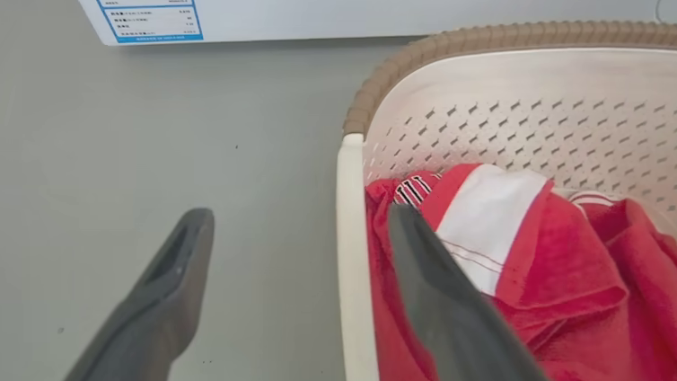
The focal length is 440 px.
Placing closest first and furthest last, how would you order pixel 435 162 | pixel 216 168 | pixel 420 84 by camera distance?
pixel 420 84 < pixel 435 162 < pixel 216 168

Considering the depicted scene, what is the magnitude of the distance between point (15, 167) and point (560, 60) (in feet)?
1.149

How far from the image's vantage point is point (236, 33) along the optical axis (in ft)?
1.033

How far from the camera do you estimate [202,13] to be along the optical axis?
291mm

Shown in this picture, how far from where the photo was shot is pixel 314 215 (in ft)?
0.964

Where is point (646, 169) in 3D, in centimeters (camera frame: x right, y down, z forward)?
(18.9, -1.3, 27.8)

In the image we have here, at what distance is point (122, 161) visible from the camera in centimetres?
29.9

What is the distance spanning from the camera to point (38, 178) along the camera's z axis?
291 mm

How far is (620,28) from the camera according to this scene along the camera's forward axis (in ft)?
0.675

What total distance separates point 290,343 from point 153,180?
143 millimetres

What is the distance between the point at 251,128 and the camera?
0.314 m

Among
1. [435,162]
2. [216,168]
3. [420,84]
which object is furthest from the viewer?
[216,168]

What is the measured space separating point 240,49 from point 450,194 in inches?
7.99

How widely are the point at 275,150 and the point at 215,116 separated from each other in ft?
0.173

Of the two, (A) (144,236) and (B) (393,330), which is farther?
(A) (144,236)

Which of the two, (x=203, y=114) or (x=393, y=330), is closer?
(x=393, y=330)

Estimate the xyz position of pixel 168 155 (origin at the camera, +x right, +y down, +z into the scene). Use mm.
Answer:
(-122, -25, 302)

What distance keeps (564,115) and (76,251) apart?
308 mm

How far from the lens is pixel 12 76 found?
12.42 inches

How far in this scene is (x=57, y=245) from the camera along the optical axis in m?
0.276

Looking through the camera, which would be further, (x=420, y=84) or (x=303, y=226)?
(x=303, y=226)

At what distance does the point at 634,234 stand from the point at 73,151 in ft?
1.157

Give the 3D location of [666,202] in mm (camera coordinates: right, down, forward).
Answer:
(211, 8, 293)
